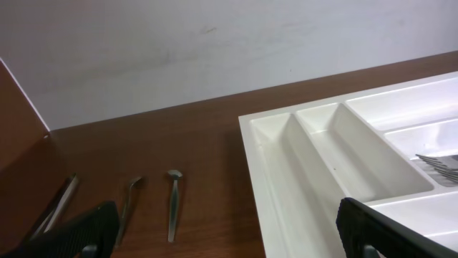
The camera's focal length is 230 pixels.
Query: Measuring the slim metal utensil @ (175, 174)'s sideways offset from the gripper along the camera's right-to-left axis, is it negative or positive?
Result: positive
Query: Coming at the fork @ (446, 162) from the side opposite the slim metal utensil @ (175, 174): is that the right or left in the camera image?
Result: right
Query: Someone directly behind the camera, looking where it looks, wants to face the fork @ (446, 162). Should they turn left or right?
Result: right
